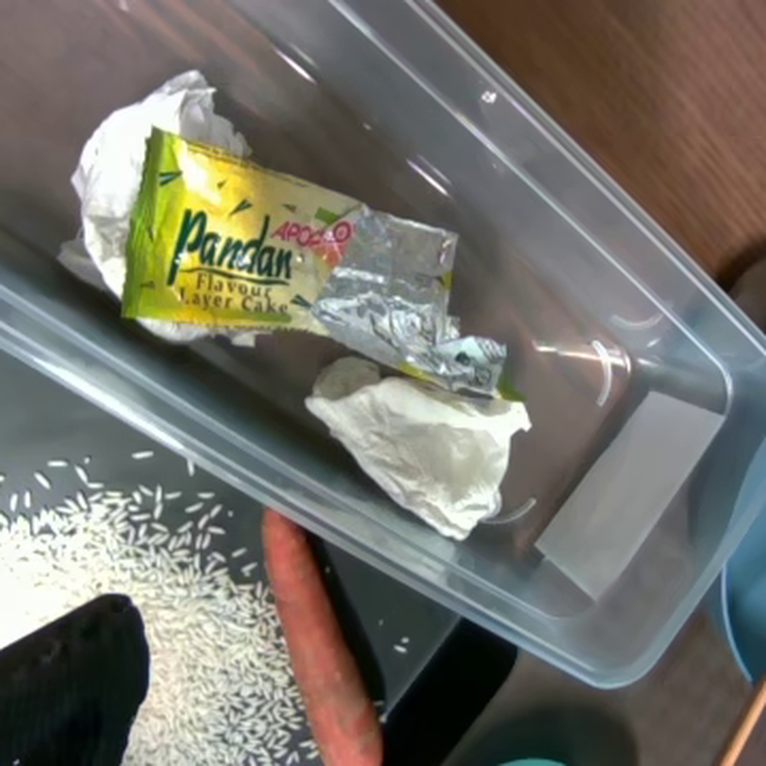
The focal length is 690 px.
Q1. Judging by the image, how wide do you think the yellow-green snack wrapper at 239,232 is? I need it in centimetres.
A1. about 6.6 centimetres

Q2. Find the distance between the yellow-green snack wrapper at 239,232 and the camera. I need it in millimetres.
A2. about 223 millimetres

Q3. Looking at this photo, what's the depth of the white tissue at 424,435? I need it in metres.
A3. about 0.262 metres

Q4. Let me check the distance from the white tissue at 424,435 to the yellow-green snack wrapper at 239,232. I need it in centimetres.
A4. about 9.8 centimetres

